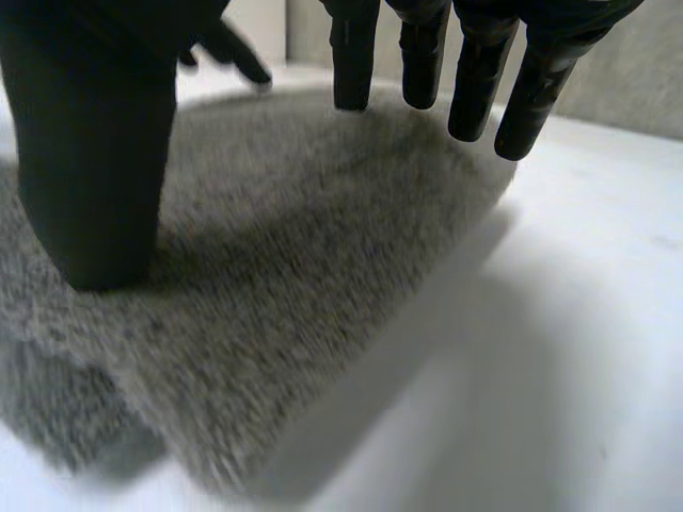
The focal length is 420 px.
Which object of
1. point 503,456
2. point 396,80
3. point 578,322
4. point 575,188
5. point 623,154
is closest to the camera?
point 503,456

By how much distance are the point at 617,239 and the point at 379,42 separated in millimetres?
611

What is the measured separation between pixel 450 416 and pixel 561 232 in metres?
0.161

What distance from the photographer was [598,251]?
24.0 cm

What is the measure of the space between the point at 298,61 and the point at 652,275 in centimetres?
82.2

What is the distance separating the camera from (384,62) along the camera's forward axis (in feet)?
2.432

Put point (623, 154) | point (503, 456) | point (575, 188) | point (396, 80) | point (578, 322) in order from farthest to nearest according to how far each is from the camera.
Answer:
point (396, 80) → point (623, 154) → point (575, 188) → point (578, 322) → point (503, 456)

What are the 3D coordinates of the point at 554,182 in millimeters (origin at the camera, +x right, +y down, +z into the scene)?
(171, -55, 330)

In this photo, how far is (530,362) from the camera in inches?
6.74

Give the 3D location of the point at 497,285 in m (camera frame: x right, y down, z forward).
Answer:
(0.080, 0.016, 0.210)

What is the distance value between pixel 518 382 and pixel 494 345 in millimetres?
20

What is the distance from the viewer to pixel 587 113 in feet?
1.798

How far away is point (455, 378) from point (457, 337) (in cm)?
2.2

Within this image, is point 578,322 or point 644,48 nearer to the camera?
point 578,322

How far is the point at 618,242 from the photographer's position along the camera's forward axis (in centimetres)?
24.8

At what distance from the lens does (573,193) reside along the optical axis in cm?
30.8

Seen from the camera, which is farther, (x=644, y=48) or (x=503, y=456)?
(x=644, y=48)

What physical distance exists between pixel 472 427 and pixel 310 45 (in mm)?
860

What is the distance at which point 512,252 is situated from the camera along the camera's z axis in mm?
238

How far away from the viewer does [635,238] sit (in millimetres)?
253

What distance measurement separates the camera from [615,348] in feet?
0.580

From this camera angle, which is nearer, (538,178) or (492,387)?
(492,387)

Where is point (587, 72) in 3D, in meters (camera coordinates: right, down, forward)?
(0.320, -0.231, 0.533)
